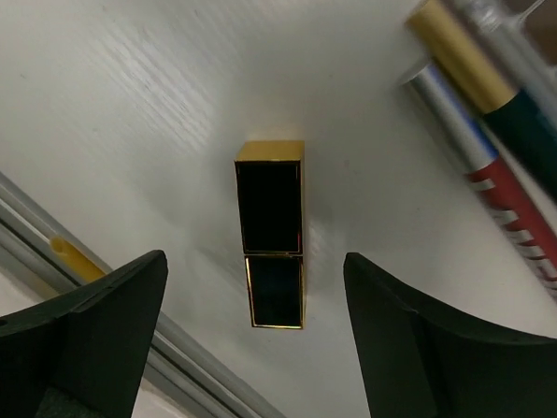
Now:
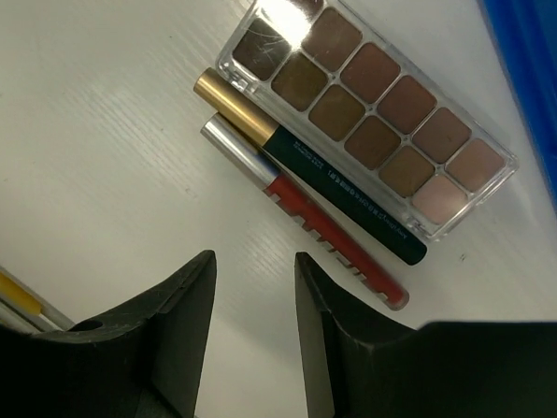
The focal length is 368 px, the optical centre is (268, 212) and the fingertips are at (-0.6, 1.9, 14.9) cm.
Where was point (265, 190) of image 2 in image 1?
[469, 174]
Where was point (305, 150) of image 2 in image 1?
[546, 126]
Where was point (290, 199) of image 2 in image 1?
[504, 189]
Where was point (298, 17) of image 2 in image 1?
out of view
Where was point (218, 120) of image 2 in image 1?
[433, 69]
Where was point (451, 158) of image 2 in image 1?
out of view
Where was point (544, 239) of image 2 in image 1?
out of view
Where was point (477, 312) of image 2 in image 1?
out of view
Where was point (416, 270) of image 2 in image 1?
out of view
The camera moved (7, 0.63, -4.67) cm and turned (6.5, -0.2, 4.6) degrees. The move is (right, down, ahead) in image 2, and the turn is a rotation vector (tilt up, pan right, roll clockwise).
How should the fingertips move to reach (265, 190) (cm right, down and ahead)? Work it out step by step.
Match in image 1: (469, 174)
Lens distortion: small
With the camera's turn undone = (469, 174) rotated by (-6.5, 0.2, -4.6) degrees = (467, 200)
Disparity in x = 467 − 265 = 202 px
Pixels from centre = 467 − 268 = 199 px
Depth = (focal length × move right − pixels from centre × move ahead) / disparity = (368 × 7 − 199 × (-4.67)) / 202 = (2576 − (-929.33)) / 202 = 3505.33 / 202 = 17.4 cm
Right of the camera = (x − centre x) × depth / focal length = (265 − 268) × 17.4 / 368 = -0.1 cm
Down from the camera = (y − centre y) × depth / focal length = (190 − 212) × 17.4 / 368 = -1.0 cm
From the fingertips = (right, down, depth) − fingertips = (-0.1, -1.0, 17.4) − (-0.6, 1.9, 14.9) = (0.5, -2.9, 2.5) cm
Between the fingers? no
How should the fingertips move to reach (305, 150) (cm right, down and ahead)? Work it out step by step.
Match in image 1: (546, 126)
Lens distortion: small
With the camera's turn undone = (546, 126) rotated by (-6.5, 0.2, -4.6) degrees = (536, 147)
Disparity in x = 536 − 305 = 231 px
Pixels from centre = 536 − 268 = 268 px
Depth = (focal length × move right − pixels from centre × move ahead) / disparity = (368 × 7 − 268 × (-4.67)) / 231 = (2576 − (-1251.56)) / 231 = 3827.56 / 231 = 16.6 cm
Right of the camera = (x − centre x) × depth / focal length = (305 − 268) × 16.6 / 368 = 1.7 cm
Down from the camera = (y − centre y) × depth / focal length = (150 − 212) × 16.6 / 368 = -2.8 cm
From the fingertips = (right, down, depth) − fingertips = (1.7, -2.8, 16.6) − (-0.6, 1.9, 14.9) = (2.3, -4.7, 1.7) cm
Between the fingers? no
